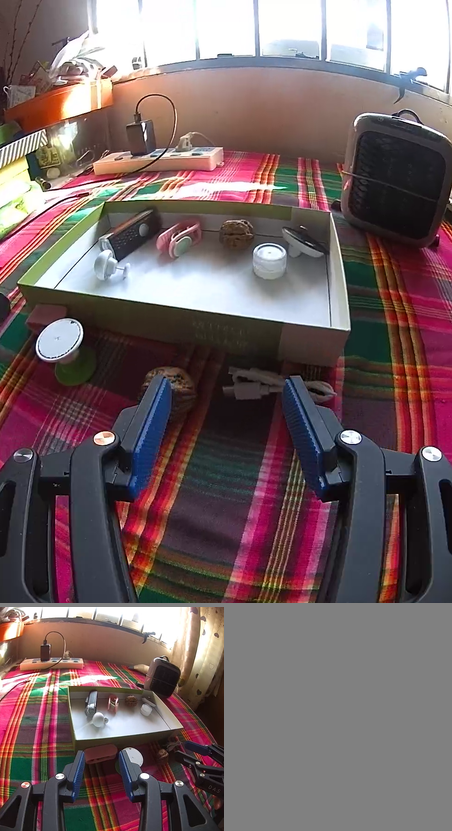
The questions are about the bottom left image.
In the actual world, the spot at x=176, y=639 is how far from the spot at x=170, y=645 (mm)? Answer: 156 millimetres
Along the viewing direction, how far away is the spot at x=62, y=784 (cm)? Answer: 6.7 centimetres
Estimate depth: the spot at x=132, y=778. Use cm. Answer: 7.6 centimetres
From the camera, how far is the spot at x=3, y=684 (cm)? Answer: 23.8 centimetres
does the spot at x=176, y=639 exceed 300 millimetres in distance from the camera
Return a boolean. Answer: true
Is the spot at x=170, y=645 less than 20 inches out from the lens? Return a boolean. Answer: false
